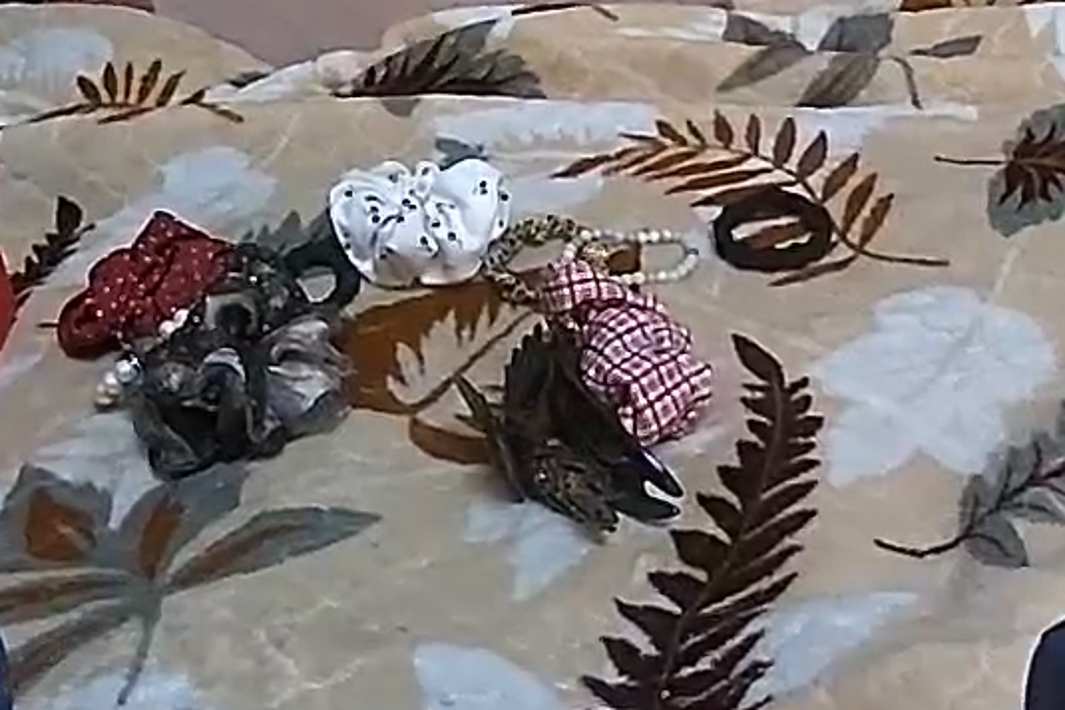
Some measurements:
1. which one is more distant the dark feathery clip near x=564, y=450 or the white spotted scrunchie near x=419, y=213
Looks like the white spotted scrunchie.
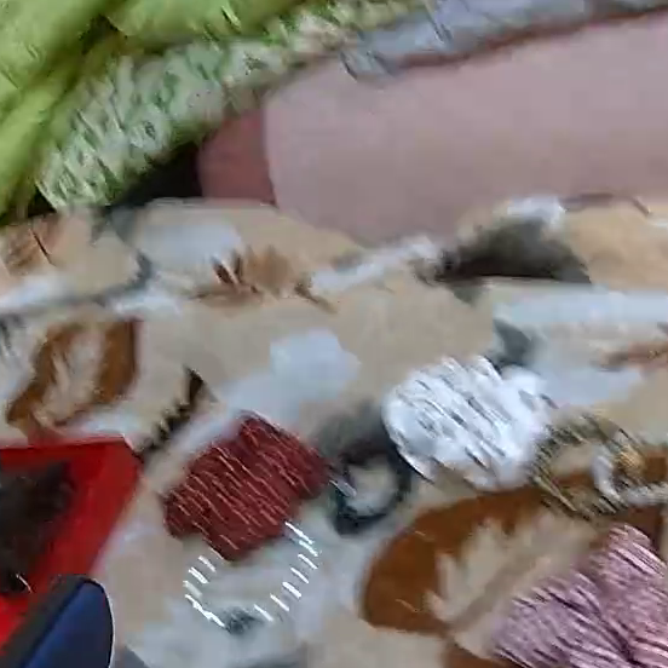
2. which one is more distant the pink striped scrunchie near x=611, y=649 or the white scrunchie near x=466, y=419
Looks like the white scrunchie.
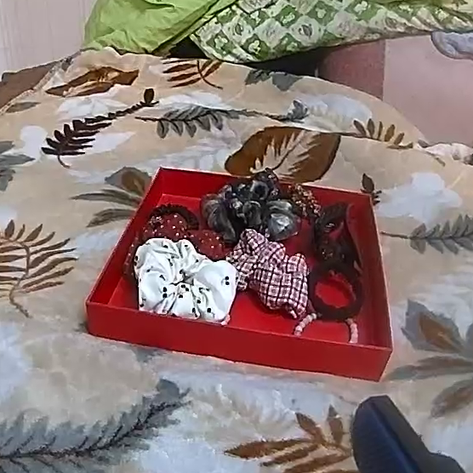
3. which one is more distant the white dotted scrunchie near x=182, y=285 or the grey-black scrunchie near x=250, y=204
Looks like the grey-black scrunchie.
